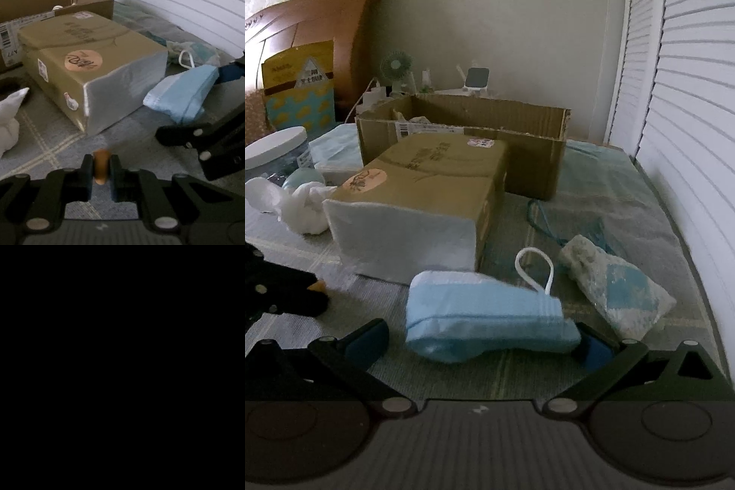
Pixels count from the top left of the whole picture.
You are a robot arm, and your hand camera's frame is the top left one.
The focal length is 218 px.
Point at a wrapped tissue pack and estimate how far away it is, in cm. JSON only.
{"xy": [93, 67], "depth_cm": 15.9}
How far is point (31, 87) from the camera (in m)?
0.233
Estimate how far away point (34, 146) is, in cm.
18.1
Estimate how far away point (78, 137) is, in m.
0.187
